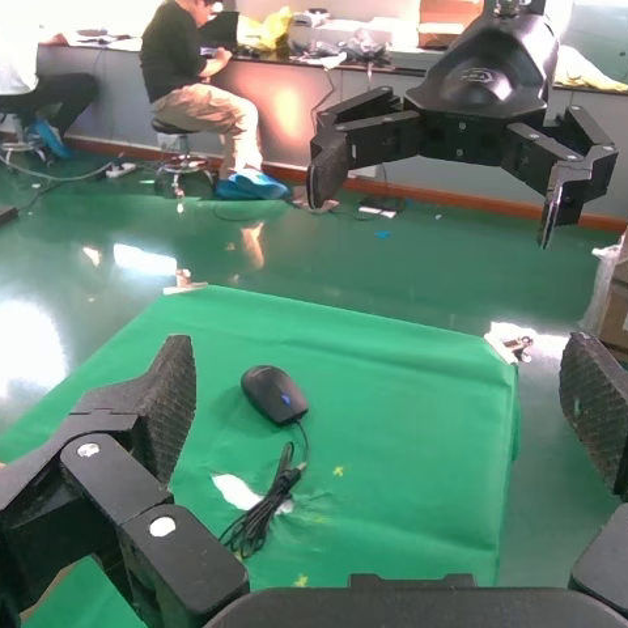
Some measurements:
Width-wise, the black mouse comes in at 61 millimetres.
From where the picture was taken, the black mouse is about 729 millimetres away.
